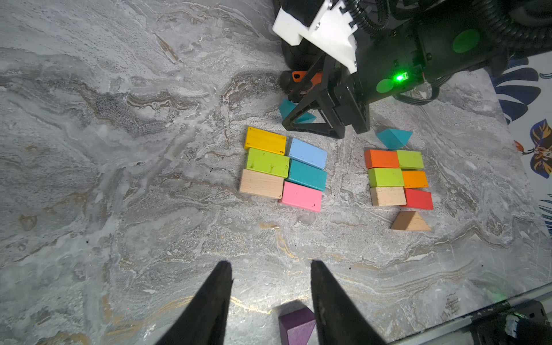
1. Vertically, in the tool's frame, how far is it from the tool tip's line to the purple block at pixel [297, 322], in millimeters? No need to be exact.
I'd say 173 millimeters down.
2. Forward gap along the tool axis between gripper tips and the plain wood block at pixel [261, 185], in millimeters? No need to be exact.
Roughly 161 millimeters ahead of the tips.
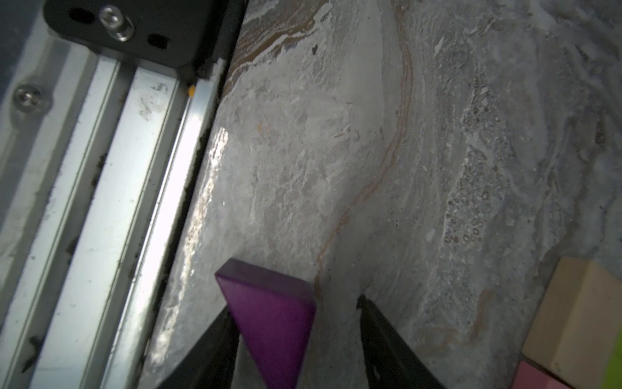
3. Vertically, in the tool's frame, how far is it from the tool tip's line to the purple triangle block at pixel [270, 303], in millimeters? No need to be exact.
I'd say 16 millimeters up.
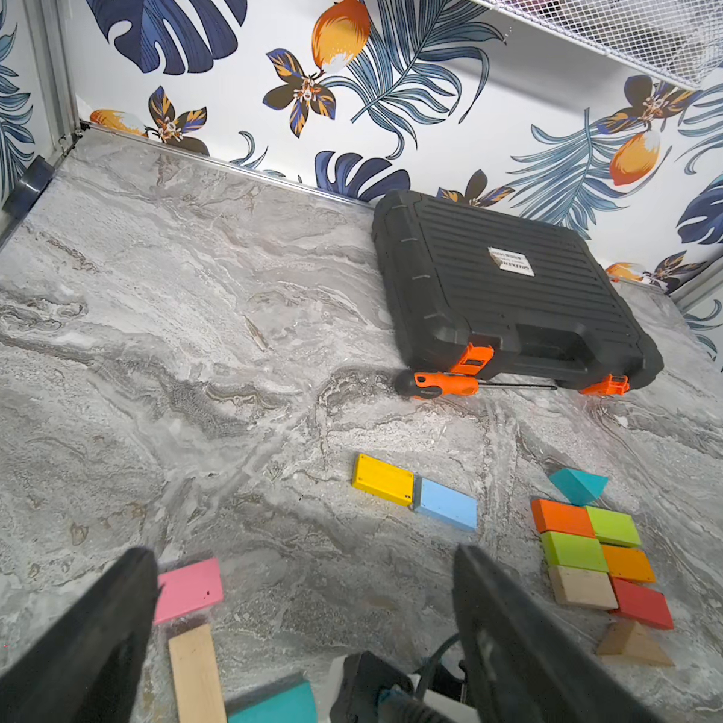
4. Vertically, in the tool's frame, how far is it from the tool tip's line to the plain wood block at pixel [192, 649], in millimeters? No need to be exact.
I'd say 225 millimeters down.
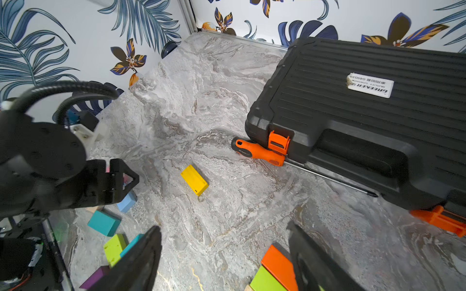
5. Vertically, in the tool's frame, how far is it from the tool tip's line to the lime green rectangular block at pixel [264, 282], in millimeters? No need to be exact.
I'd say 179 millimeters down.
